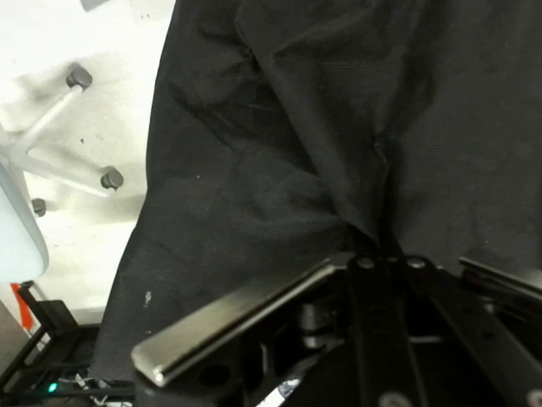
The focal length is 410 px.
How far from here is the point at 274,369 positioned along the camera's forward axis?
108 millimetres

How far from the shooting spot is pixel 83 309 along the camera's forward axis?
2.077 m

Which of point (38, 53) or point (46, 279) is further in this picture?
point (46, 279)

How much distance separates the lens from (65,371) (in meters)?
1.957

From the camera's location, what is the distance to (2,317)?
2195 millimetres

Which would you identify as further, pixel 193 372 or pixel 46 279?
pixel 46 279

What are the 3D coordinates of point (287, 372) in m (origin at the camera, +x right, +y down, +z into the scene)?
(0.005, 0.046, 0.113)

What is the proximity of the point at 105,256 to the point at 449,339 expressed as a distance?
1919 mm

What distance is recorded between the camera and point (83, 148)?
4.995 ft

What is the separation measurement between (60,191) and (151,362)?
5.828 ft

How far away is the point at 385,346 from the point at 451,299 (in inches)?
1.05

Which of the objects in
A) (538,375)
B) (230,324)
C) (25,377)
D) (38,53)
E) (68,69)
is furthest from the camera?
(25,377)

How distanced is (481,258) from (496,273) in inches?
0.41

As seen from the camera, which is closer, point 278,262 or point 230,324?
point 230,324

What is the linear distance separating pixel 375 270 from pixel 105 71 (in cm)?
139.2

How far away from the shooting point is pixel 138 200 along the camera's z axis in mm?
1631

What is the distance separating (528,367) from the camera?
0.073 meters

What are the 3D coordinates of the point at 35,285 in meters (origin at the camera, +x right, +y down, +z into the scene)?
(-1.115, 0.392, 2.053)

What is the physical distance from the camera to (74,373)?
1.964m

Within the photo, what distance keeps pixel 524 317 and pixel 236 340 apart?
0.247 feet

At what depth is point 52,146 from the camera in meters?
1.535

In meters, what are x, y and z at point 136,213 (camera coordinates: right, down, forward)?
(-0.528, 0.041, 1.672)

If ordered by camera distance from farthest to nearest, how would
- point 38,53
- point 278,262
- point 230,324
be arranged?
point 38,53 → point 278,262 → point 230,324
